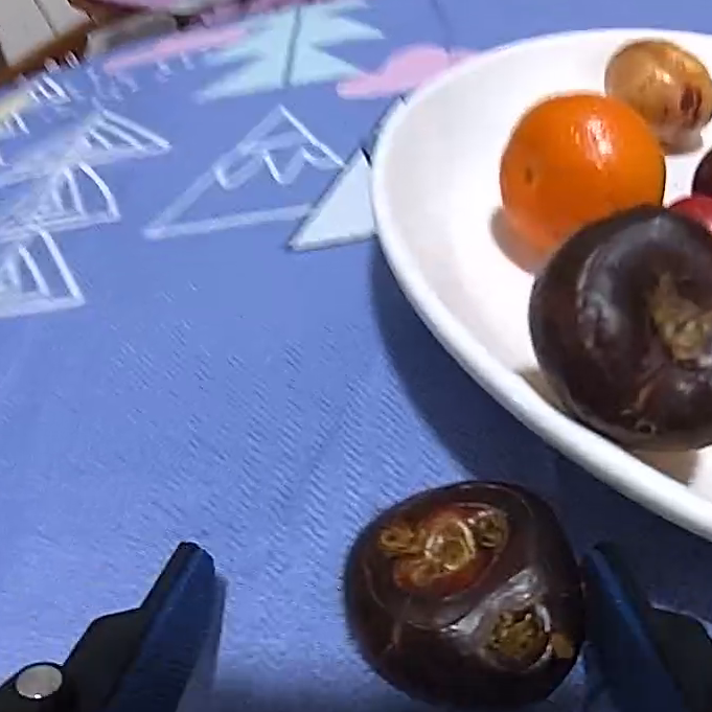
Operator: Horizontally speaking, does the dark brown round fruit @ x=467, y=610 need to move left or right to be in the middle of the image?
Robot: left
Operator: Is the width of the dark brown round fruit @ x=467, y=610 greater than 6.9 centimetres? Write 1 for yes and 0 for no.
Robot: 0
